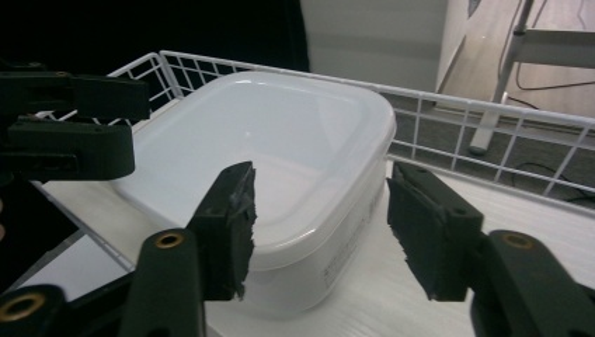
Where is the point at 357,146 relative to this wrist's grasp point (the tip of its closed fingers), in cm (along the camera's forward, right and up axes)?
(1.5, 1.6, 1.8)

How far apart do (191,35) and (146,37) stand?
18.2 centimetres

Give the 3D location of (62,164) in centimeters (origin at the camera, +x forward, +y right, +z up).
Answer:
(11.7, -9.1, 0.2)

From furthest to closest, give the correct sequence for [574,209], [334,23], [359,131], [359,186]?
1. [334,23]
2. [574,209]
3. [359,131]
4. [359,186]

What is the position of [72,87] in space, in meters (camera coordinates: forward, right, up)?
(0.164, -0.122, 0.044)

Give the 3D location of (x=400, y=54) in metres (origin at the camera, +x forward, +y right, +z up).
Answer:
(1.581, 0.544, 0.600)

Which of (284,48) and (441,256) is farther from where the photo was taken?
(284,48)

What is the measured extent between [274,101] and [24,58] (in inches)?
40.36

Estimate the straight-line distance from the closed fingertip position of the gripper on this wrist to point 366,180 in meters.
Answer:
0.020

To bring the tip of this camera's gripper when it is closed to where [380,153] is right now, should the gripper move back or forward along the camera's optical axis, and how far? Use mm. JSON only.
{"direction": "forward", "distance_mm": 19}

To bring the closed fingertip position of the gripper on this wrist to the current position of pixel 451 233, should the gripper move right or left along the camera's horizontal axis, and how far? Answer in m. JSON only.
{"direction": "right", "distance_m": 0.025}

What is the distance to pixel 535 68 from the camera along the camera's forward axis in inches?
66.67

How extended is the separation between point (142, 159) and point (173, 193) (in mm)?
36

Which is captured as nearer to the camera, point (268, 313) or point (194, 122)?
point (268, 313)

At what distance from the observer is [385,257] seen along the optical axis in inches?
6.27

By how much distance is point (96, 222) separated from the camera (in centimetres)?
21.1

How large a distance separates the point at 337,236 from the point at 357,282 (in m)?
0.042

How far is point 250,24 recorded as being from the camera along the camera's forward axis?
1.369 meters

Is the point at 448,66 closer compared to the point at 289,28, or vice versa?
the point at 289,28

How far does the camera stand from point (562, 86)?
1.551m

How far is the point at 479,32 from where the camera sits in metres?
2.124

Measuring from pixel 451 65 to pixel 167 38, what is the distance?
1.625 m

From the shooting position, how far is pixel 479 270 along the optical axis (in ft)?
0.207

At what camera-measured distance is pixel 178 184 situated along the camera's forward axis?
0.441 feet

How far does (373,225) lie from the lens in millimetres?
174

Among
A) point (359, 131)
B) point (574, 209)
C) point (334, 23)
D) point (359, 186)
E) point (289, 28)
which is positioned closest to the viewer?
point (359, 186)

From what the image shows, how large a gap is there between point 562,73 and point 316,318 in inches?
83.63
